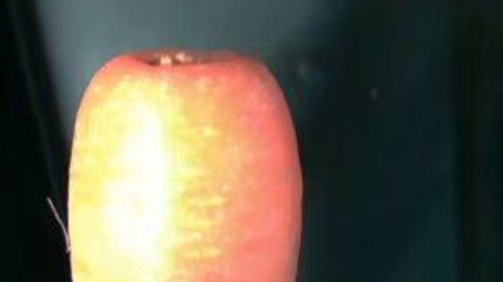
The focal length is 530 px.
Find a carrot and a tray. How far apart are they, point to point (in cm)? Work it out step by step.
Carrot: at (182, 232), depth ≈ 7.2 cm
Tray: at (423, 150), depth ≈ 16.4 cm
Gap across the image ≈ 7.7 cm
Depth gap = 16.4 − 7.2 = 9.2 cm
Distance = √(gap across the image² + depth gap²) = √(7.7² + 9.2²) = 12.0 cm
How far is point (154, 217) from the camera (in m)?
0.072
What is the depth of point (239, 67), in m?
0.076
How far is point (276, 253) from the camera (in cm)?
7.7
